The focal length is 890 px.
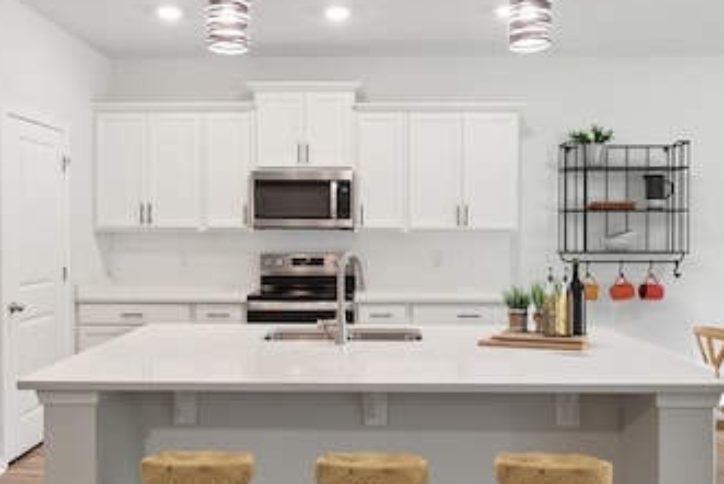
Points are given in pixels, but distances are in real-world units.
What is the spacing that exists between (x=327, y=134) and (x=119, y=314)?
5.99 ft

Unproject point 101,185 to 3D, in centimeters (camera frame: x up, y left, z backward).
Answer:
(39, 180, -610)

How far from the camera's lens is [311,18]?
5316 mm

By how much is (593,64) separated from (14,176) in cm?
400

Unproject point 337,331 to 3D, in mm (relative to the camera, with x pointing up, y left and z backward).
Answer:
(-336, 91, -3285)

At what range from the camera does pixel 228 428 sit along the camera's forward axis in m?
2.97

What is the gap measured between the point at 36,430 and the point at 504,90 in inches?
152

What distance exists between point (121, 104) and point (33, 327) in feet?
5.78

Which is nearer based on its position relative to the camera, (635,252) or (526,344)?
(526,344)

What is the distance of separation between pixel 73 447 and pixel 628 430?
1749 millimetres

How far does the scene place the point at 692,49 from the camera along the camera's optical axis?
626 centimetres

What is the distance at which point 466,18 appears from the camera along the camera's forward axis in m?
5.32

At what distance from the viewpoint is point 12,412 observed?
4726mm

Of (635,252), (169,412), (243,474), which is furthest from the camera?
(635,252)

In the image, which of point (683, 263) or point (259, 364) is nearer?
point (259, 364)

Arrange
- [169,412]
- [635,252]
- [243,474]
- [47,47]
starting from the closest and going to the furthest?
[243,474]
[169,412]
[47,47]
[635,252]

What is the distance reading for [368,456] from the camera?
7.95ft

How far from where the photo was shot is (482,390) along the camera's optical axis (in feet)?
8.05

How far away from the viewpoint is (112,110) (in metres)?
6.08

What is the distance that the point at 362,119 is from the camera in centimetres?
603

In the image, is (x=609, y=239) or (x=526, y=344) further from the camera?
(x=609, y=239)

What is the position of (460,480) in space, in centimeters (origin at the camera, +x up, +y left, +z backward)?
(-81, -33, -299)

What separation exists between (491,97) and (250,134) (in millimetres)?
1737
